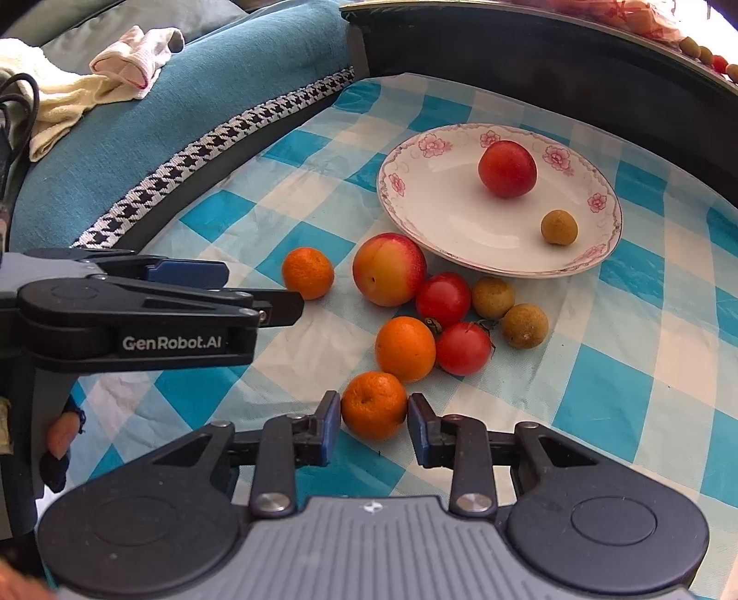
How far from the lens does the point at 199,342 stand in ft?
0.342

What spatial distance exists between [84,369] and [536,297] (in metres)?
0.234

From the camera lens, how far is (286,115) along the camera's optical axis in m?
0.336

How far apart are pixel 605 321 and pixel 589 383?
1.88 inches

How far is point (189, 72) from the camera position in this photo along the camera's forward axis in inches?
9.17

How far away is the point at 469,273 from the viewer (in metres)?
0.213

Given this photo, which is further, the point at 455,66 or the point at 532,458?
the point at 455,66

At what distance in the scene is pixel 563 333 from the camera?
189 mm

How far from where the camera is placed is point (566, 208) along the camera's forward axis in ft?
0.760

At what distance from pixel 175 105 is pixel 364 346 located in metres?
0.278

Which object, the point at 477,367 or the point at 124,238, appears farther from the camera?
the point at 124,238

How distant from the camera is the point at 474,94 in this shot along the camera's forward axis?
0.306 meters

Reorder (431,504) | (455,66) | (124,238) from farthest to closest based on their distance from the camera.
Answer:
1. (455,66)
2. (124,238)
3. (431,504)

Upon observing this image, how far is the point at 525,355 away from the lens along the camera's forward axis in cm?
18.6

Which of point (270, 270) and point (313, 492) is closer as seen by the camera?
point (313, 492)

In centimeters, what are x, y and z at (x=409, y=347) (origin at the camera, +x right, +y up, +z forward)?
(1.9, -1.3, 17.2)

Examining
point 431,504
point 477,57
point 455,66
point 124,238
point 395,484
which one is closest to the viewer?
point 431,504

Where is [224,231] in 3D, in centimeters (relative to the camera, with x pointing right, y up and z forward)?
(-12.9, 7.9, 27.6)

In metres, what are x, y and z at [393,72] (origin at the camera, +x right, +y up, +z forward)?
(0.027, 0.300, 0.336)

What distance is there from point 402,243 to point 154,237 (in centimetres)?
24.1

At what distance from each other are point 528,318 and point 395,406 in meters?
0.090

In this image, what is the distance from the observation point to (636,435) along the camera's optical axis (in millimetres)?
143

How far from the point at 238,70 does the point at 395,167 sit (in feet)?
0.685
